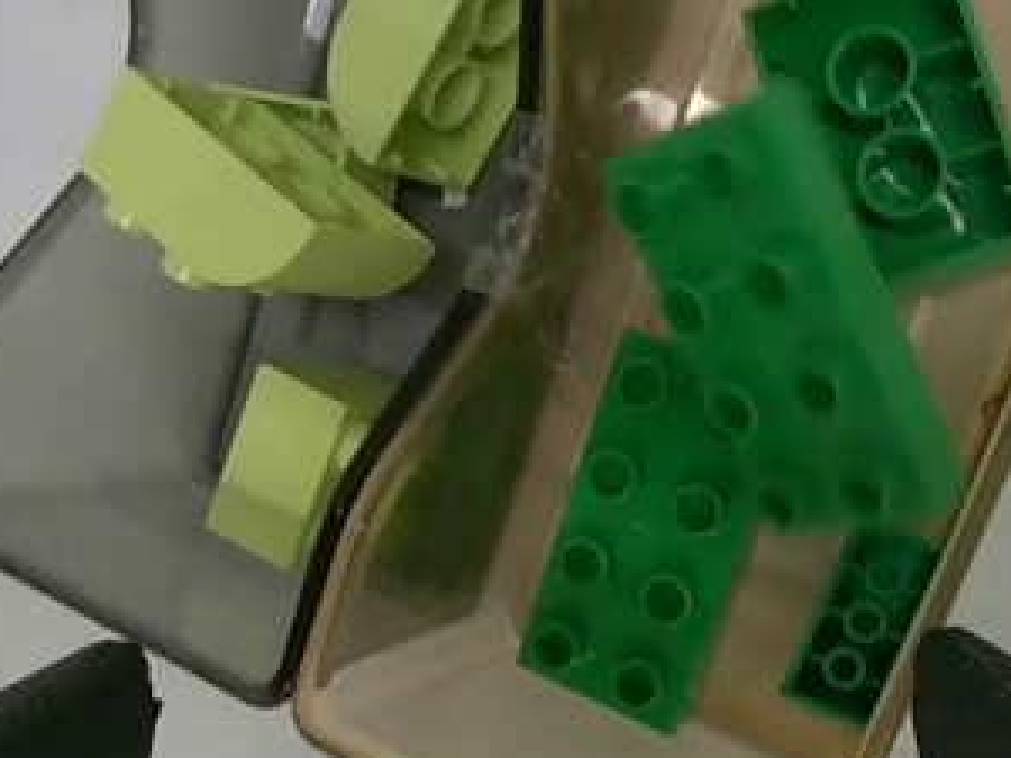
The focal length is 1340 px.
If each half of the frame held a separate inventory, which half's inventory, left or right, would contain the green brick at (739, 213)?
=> right
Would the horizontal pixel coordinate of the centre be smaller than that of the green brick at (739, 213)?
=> yes
